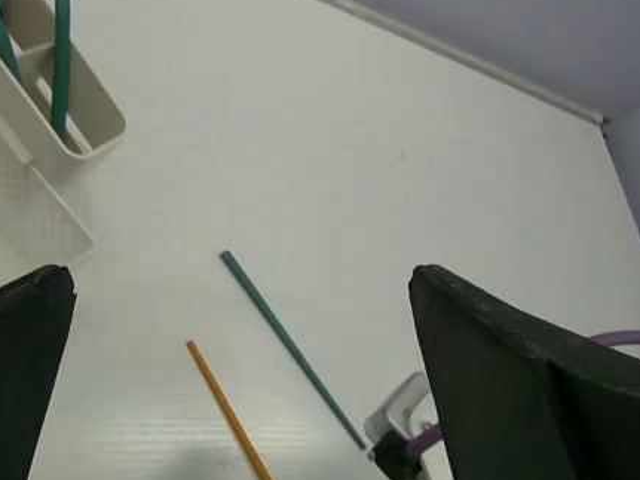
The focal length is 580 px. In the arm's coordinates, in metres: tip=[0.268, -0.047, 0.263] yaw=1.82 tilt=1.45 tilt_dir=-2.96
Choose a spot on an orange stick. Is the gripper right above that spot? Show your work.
Orange stick: at (253, 456)
Going straight down, the gripper lands at: (45, 437)
Gap right in the image ≈ 0.139 m
Gap up in the image ≈ 0.000 m
Image right, in the arm's axes = (cos(yaw), sin(yaw)) = (cos(1.82), sin(1.82)) = (-0.247, 0.969)
Image up, in the arm's axes = (-sin(yaw), cos(yaw)) = (-0.969, -0.247)
Move = gap right · image right + gap up · image up = 0.139 · (-0.247, 0.969) + 0.000 · (-0.969, -0.247) = (-0.034, 0.135) m
Target = tip + move = (0.268, -0.047) + (-0.034, 0.135) = (0.234, 0.088) m
Length of the move = √((-0.034)² + 0.135²) = 0.139 m
Lined up (within 0.02 m)? 0.139 ≥ 0.02, so no
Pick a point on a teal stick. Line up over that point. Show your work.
Teal stick: at (226, 256)
Going straight down, the gripper lands at: (45, 437)
Gap right in the image ≈ 0.111 m
Gap up in the image ≈ 0.145 m
Image right, in the arm's axes = (cos(yaw), sin(yaw)) = (cos(1.82), sin(1.82)) = (-0.247, 0.969)
Image up, in the arm's axes = (-sin(yaw), cos(yaw)) = (-0.969, -0.247)
Move = gap right · image right + gap up · image up = 0.111 · (-0.247, 0.969) + 0.145 · (-0.969, -0.247) = (-0.168, 0.072) m
Target = tip + move = (0.268, -0.047) + (-0.168, 0.072) = (0.100, 0.025) m
Length of the move = √((-0.168)² + 0.072²) = 0.183 m
Lined up to begin with (within 0.02 m)? 0.183 ≥ 0.02, so no
